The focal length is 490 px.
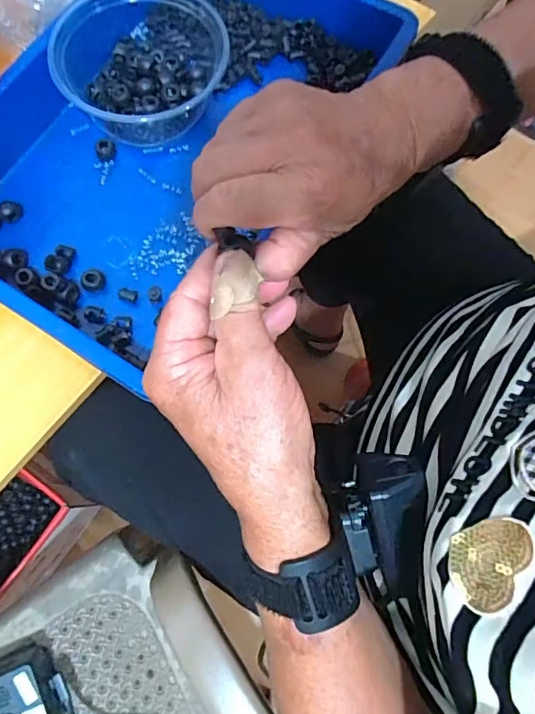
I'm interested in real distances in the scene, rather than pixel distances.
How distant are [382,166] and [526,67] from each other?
96 mm

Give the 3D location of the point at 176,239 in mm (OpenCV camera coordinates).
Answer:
(-74, -94, 379)

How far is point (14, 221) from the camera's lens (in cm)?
37.2

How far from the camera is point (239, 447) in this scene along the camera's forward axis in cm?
20.9

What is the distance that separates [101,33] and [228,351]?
0.374 metres

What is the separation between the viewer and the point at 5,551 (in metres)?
0.708

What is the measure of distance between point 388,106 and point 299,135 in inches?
2.61

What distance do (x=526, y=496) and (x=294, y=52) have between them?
411 millimetres

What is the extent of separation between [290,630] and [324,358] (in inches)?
27.62

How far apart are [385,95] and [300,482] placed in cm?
19.4

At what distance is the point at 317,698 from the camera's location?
0.765 ft

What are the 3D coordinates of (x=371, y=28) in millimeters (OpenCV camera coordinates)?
(83, -270, 404)

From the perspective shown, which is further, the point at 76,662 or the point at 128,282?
the point at 76,662

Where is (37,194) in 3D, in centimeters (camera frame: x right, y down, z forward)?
(-19.5, -13.7, 38.6)

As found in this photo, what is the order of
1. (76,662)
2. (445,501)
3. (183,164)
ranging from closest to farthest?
(445,501), (183,164), (76,662)

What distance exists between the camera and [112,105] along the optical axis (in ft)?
1.287

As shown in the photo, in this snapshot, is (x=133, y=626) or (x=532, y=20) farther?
(x=133, y=626)

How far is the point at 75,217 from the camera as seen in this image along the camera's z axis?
1.264 feet

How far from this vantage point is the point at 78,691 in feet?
1.553

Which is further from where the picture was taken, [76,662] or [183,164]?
[76,662]

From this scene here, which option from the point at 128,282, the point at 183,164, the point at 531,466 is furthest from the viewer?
the point at 183,164

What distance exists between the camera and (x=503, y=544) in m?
0.194

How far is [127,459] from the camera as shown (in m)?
0.360
